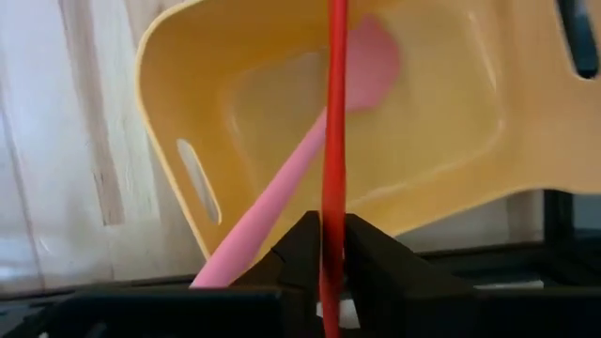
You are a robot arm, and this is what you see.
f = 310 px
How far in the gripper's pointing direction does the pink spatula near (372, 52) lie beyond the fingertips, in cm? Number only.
12

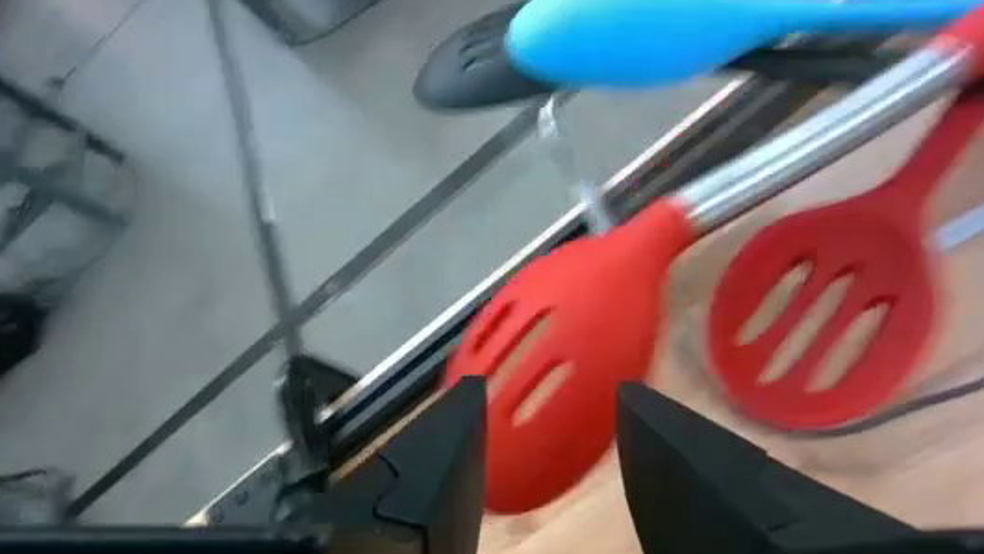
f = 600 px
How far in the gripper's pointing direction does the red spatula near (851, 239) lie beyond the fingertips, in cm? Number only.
8

